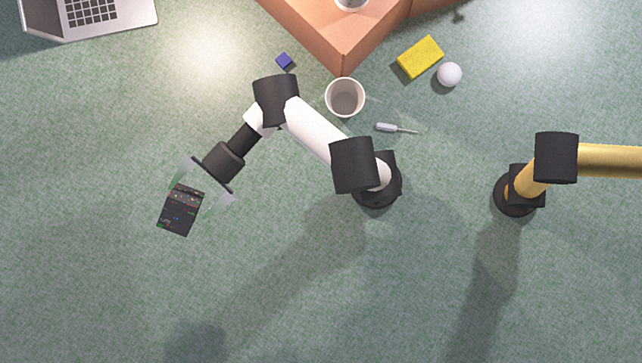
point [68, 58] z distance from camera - 3.55 m
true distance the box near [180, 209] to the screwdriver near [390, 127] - 0.62 m
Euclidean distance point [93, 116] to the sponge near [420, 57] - 0.76 m
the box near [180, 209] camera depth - 3.11 m
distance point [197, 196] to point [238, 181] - 0.30 m
